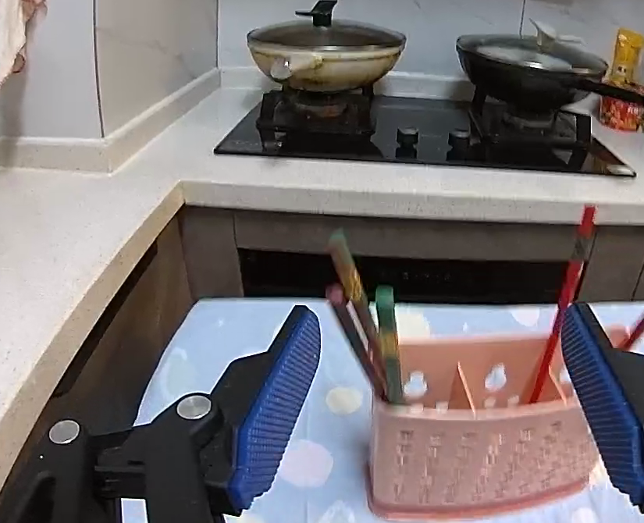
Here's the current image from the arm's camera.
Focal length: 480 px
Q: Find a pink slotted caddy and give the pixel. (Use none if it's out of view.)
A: 476,446
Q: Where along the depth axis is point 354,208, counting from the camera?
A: about 70.9 cm
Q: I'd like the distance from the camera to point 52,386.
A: about 41.3 cm
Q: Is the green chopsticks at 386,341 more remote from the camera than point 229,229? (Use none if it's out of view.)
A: no
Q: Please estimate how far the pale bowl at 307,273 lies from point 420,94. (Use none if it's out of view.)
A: none
